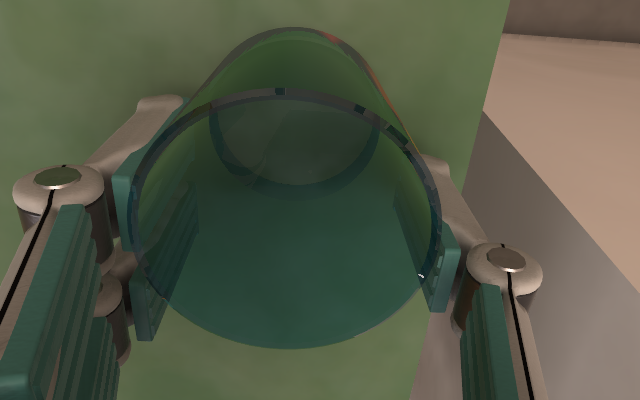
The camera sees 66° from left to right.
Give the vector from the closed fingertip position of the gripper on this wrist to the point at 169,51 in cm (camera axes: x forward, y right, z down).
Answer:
(0.8, -3.7, -4.4)

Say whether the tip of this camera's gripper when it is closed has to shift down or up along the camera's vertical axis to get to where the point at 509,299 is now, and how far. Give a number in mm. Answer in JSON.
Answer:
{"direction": "down", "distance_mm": 18}

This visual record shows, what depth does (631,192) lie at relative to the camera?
385 millimetres

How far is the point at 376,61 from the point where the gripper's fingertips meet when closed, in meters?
0.05

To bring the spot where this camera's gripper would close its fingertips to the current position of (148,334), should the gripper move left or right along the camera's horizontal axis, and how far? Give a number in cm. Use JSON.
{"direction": "left", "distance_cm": 3.3}

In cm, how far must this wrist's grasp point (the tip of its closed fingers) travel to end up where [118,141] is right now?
4.8

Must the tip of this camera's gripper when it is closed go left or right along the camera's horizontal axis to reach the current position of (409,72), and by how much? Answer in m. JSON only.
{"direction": "right", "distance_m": 0.033}

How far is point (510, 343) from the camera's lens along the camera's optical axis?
0.08 m

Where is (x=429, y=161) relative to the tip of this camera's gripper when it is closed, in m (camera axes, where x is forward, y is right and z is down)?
(0.005, 0.037, -0.012)

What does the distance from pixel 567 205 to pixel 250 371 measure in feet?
0.88

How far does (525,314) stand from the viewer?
94mm

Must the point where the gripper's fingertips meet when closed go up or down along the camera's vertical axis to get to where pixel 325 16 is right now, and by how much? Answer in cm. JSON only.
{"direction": "up", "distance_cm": 5.2}

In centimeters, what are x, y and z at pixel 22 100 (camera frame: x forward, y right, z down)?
(14.8, -9.0, -3.0)

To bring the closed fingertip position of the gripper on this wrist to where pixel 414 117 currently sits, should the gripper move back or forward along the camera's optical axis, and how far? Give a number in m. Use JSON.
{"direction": "forward", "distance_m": 0.020}

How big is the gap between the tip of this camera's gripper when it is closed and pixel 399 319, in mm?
87

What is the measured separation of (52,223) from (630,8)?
3.587 feet

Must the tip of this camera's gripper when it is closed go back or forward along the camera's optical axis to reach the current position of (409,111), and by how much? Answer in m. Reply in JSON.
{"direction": "forward", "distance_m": 0.019}

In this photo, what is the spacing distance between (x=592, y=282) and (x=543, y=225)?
0.07 m

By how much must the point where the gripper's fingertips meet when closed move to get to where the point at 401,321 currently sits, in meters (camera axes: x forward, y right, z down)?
(0.063, 0.039, 0.048)

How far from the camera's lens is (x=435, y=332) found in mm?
654
